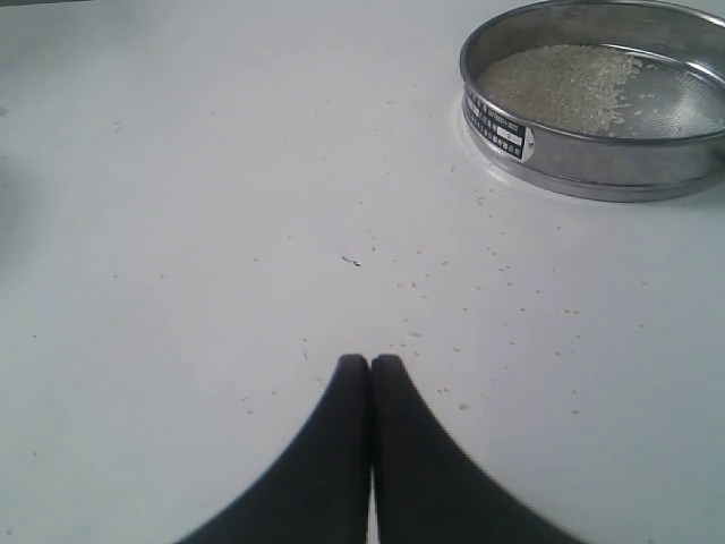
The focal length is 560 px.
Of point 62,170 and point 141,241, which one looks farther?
point 62,170

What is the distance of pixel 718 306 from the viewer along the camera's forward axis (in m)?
0.285

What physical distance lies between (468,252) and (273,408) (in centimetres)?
14.3

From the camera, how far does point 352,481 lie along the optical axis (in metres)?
0.073

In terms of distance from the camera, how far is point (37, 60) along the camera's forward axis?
1.852 feet

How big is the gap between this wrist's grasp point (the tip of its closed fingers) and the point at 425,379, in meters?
0.150

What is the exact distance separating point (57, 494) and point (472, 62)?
1.221 feet

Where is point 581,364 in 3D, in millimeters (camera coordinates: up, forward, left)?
(-55, 265, -104)

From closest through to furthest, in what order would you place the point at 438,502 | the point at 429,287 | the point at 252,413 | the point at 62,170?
the point at 438,502
the point at 252,413
the point at 429,287
the point at 62,170

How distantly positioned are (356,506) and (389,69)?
0.471 m

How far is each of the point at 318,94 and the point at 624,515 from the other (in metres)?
0.375

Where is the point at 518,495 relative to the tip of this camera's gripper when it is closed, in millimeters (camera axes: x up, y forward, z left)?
(-66, 102, -61)

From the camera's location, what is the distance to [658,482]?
222mm

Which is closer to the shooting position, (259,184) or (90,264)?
(90,264)

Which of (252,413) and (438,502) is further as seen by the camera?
(252,413)

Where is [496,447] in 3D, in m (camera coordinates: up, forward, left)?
(-0.084, 0.237, -0.058)

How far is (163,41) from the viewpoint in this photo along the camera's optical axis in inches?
22.70

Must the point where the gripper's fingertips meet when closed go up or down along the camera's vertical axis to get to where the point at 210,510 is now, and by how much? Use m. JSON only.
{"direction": "down", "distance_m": 0.074}

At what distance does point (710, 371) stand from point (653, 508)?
77mm

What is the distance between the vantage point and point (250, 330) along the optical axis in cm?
29.3

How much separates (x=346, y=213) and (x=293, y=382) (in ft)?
0.420

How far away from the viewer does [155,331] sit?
0.296m

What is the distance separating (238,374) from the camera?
273mm

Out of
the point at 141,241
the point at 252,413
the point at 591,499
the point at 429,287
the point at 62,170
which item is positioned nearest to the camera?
the point at 591,499

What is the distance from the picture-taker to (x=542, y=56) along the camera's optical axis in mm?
464

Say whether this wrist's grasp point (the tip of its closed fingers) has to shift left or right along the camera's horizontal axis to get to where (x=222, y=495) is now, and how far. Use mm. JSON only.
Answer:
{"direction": "left", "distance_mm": 58}

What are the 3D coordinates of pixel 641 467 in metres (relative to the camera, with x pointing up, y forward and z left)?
(-0.089, 0.227, -0.113)
